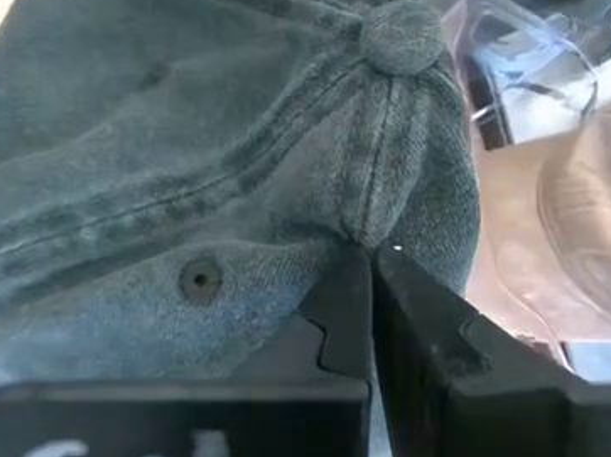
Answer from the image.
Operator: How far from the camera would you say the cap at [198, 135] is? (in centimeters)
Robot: 10.8 cm
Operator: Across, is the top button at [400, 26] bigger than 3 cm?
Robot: no
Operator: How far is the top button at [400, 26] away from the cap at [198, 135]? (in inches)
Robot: 1.8 in
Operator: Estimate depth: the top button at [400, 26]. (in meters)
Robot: 0.108 m
